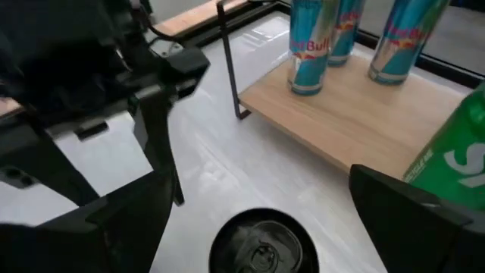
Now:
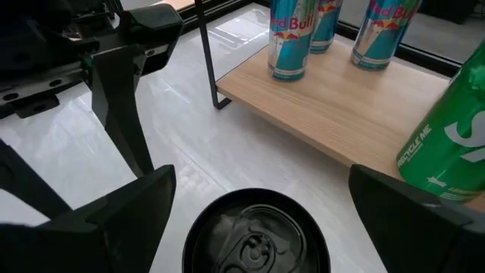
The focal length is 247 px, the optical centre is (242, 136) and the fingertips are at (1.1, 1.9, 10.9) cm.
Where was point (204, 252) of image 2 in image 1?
[225, 254]
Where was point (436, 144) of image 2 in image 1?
[437, 167]
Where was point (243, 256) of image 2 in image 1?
[254, 261]
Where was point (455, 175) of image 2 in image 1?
[454, 197]
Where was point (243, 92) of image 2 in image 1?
[263, 105]
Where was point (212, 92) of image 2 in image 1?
[235, 104]
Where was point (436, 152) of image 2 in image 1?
[438, 174]
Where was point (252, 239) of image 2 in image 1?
[261, 248]
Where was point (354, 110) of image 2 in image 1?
[367, 125]
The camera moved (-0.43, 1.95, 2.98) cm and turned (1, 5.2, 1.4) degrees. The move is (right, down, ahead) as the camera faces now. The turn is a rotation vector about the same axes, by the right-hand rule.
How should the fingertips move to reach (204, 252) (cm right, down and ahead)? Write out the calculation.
In image 1: (225, 254)
Lens distortion: small, but the shift is too small to rely on once the turn is undone
Estimated depth ~ 9.6 cm
Right of the camera = (x - centre x) * depth / focal length = (204 - 242) * 9.6 / 247 = -1.5 cm
Down from the camera = (y - centre y) * depth / focal length = (252 - 136) * 9.6 / 247 = 4.5 cm
Offset = (right, down, depth) - fingertips = (-1.5, 4.5, 9.6) - (1.1, 1.9, 10.9) = (-2.6, 2.6, -1.3) cm
Is that point where the fingertips would close? no
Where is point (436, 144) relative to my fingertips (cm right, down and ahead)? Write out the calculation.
In image 1: (437, 167)
Lens distortion: small
With the camera's turn undone = (437, 167) rotated by (-1, -5.2, -1.4) degrees = (404, 165)
Disparity in x = 404 - 436 = -32 px
Pixels from centre = 404 - 242 = 162 px
Depth = (focal length * move right - pixels from centre * move ahead) / disparity = (247 * (-0.43) - 162 * 2.98) / (-32) = (-106.21 - 482.76) / (-32) = -588.97 / (-32) = 18.4 cm
Right of the camera ~ 14.7 cm
Down from the camera ~ 0.6 cm
Offset = (right, down, depth) - fingertips = (14.7, 0.6, 18.4) - (1.1, 1.9, 10.9) = (13.6, -1.3, 7.5) cm
Is that point where the fingertips would close? no
